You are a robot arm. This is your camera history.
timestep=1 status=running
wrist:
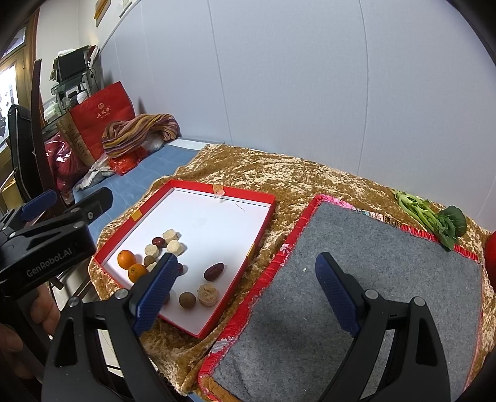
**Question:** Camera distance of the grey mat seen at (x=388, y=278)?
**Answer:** Approx. 20.5 cm

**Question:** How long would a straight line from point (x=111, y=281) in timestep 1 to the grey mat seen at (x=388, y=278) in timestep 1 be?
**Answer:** Approx. 43.8 cm

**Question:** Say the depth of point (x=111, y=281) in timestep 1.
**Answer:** Approx. 25.0 cm

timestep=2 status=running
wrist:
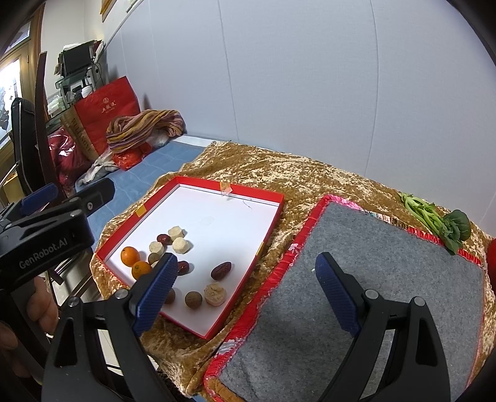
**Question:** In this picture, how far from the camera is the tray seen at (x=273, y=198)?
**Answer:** Approx. 34.2 cm

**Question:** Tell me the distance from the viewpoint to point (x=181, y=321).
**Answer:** Approx. 19.6 cm

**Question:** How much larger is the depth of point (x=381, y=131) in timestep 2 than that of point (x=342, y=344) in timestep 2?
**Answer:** Approx. 14.6 cm

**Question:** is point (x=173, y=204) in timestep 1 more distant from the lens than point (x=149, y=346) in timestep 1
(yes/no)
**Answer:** Yes

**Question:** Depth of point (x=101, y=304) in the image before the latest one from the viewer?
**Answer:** Approx. 5.8 cm

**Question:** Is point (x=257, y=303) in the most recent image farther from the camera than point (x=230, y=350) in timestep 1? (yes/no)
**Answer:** Yes

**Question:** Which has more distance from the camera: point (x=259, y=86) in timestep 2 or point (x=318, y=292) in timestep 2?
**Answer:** Point (x=259, y=86) in timestep 2

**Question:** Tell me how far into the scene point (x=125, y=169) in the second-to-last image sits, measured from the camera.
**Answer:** Approx. 57.7 cm

